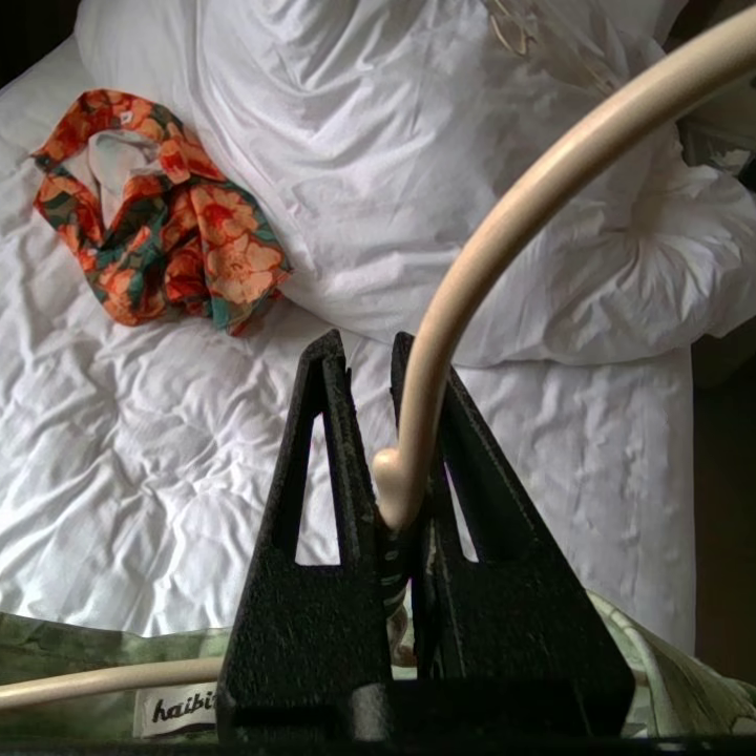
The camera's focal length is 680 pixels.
**Which half of the photo would a careless crop have to discard to lose the orange patterned garment seen at (185, 255), left or right?**
left

**Suppose a toy car drives from the orange patterned garment seen at (185, 255) straight to the photo's left side. Does it have to cross the middle of the photo?**
no

